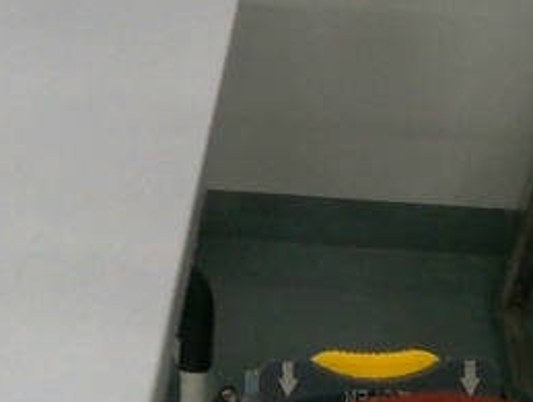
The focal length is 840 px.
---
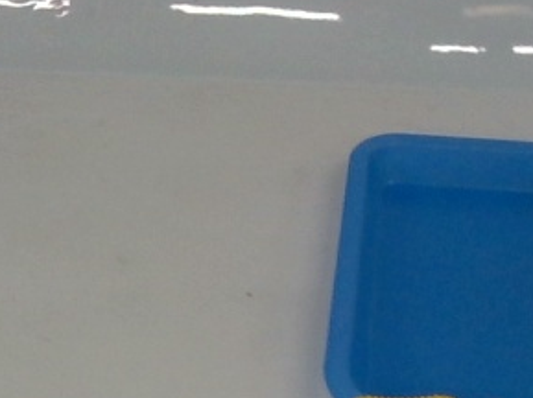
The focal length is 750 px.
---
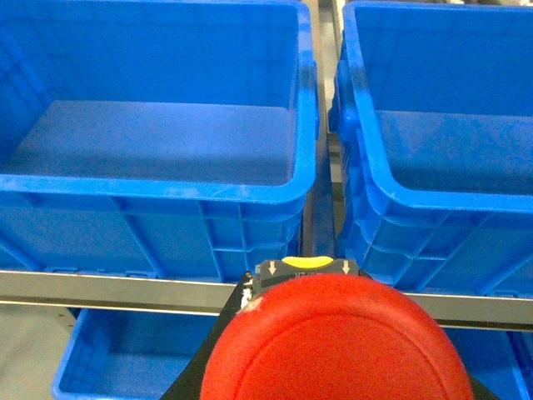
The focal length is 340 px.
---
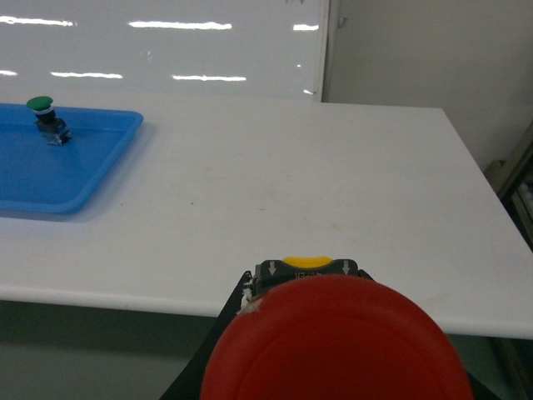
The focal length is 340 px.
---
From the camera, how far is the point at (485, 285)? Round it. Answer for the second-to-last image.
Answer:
32 cm
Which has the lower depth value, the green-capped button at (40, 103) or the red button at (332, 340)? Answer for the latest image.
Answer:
the red button
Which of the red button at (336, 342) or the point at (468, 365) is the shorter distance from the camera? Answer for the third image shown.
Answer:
the red button at (336, 342)
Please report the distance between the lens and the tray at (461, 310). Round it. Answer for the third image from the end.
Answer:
45 cm
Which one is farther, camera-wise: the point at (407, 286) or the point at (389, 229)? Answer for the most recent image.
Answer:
the point at (389, 229)
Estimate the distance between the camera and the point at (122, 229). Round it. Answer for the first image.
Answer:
50 cm
